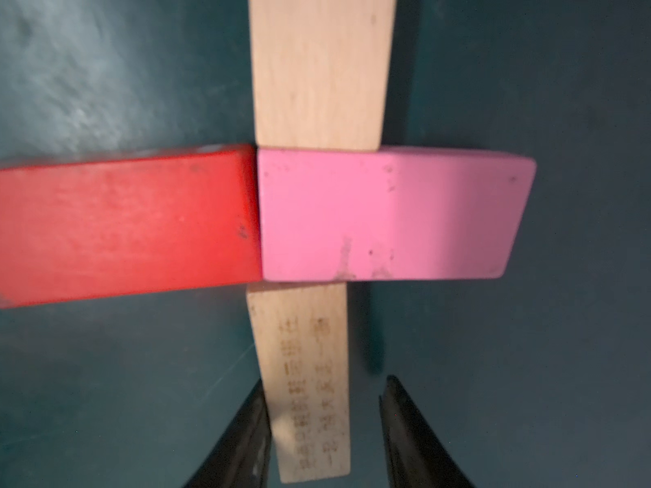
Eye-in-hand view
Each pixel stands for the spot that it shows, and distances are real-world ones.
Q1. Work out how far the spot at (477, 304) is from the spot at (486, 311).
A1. 0.5 cm

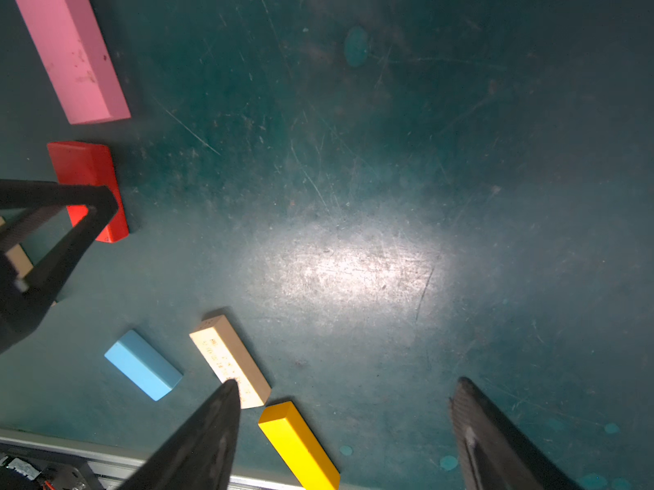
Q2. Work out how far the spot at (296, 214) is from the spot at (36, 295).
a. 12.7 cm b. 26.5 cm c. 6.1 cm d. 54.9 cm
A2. a

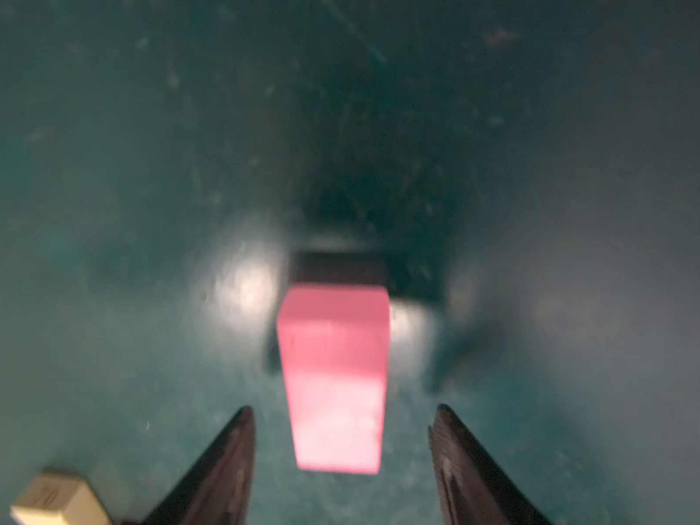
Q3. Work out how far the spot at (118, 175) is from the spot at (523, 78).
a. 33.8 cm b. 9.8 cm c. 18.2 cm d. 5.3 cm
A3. b

